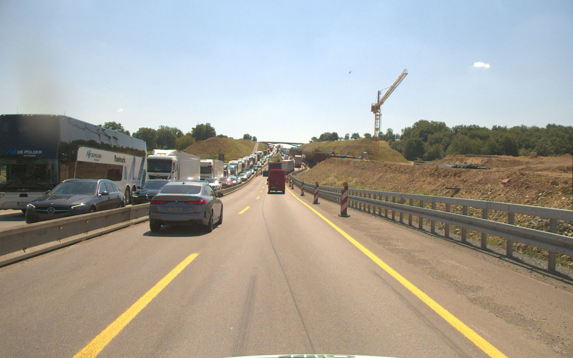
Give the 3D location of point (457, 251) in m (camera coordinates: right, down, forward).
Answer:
(3.91, 1.68, 11.35)

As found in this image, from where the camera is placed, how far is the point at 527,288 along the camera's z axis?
7.23 metres

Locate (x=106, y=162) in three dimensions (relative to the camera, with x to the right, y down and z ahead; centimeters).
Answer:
(-932, -64, 2432)

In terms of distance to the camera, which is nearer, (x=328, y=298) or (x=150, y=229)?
(x=328, y=298)

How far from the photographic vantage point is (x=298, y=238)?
13007 millimetres

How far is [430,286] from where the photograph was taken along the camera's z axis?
7203 millimetres

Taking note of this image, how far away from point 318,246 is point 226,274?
13.0 feet

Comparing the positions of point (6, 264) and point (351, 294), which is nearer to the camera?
point (351, 294)

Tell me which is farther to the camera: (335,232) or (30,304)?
(335,232)

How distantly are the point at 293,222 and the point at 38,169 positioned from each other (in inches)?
436

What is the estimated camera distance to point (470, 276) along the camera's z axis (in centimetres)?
825

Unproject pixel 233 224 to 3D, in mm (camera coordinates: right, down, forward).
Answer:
(-2037, 1641, 16996)

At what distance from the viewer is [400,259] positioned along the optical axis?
9863mm

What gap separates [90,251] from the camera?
10.3 m

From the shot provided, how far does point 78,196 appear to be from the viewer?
589 inches

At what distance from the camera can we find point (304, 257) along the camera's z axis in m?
9.92

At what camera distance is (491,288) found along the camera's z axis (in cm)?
722

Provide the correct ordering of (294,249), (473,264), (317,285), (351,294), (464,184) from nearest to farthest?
(351,294)
(317,285)
(473,264)
(294,249)
(464,184)

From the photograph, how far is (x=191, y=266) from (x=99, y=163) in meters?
16.6

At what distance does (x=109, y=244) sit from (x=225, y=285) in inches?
218

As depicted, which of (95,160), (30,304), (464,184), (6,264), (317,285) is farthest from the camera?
(464,184)

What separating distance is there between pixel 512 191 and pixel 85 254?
72.1 ft

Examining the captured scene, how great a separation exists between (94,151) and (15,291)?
56.5 feet
